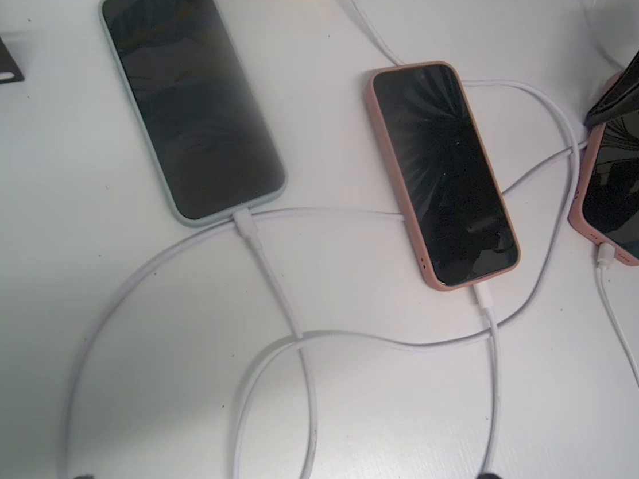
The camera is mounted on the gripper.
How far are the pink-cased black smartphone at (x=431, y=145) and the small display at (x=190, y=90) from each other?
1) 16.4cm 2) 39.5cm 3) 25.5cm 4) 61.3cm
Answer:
1
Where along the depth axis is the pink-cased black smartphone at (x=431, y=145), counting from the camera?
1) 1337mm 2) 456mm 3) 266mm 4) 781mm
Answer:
3
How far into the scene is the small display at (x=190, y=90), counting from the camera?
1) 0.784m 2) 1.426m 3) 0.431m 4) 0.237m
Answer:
4
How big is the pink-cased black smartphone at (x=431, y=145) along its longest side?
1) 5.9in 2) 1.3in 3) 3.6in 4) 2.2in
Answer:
1
